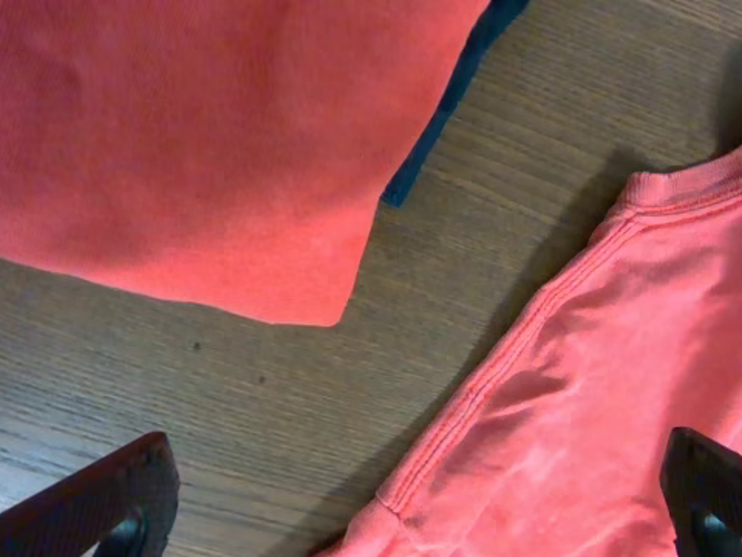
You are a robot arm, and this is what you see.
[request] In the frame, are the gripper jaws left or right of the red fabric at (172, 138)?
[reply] right
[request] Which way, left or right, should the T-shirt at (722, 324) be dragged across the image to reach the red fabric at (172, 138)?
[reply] left
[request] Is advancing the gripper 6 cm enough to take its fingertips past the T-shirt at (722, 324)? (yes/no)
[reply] No.
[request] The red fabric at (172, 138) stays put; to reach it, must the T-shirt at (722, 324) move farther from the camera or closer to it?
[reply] closer
